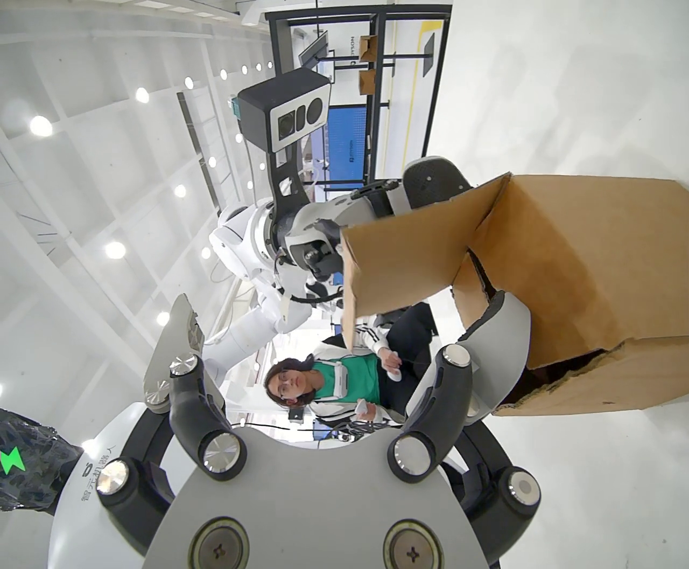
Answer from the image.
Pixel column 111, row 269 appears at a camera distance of 3141 millimetres.
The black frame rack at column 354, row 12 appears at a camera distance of 823 millimetres.
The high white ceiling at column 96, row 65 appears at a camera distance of 2736 millimetres.
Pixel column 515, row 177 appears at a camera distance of 100 millimetres.
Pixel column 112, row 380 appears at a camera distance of 3033 millimetres.
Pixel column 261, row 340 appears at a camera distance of 577 millimetres.
